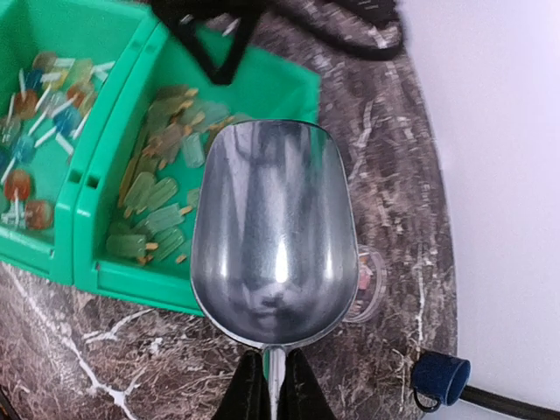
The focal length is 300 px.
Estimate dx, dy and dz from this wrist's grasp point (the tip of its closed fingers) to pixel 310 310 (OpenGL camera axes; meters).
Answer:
(0.012, 0.021, 0.004)

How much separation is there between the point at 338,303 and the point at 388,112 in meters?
0.41

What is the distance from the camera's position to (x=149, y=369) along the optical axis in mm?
242

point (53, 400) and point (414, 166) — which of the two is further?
point (414, 166)

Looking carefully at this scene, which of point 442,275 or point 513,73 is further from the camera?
point 442,275

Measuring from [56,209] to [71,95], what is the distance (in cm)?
12.2

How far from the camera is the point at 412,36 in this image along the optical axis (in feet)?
1.56

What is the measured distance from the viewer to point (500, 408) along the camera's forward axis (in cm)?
45.8

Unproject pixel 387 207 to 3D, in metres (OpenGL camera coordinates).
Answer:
(0.165, 0.004, -0.409)

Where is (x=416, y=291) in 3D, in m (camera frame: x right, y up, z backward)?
(0.239, -0.135, -0.446)

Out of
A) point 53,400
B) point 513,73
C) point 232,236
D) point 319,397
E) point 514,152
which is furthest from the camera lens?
point 514,152

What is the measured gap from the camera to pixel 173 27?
0.484ft

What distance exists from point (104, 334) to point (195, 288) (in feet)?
0.66

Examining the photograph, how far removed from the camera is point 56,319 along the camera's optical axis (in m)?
0.20

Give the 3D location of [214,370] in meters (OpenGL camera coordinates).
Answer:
(-0.059, -0.164, -0.275)

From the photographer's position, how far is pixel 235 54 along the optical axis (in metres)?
0.18

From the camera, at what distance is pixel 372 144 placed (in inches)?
15.69

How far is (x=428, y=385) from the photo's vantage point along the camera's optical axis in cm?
40.8

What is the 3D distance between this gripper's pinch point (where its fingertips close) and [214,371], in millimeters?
222

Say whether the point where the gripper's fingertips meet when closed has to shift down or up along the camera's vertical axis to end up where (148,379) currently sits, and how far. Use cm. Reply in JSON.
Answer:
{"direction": "down", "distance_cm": 11.0}

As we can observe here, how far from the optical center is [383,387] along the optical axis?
0.41m

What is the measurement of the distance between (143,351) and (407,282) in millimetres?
386

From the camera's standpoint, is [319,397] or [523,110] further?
[523,110]

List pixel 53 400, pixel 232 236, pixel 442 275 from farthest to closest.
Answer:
pixel 442 275 → pixel 53 400 → pixel 232 236

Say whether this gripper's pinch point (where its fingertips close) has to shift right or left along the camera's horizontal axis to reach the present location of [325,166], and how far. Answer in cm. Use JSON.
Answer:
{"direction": "right", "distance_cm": 2.0}

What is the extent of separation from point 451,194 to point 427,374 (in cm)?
34.4

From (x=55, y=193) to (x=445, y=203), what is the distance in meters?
0.58
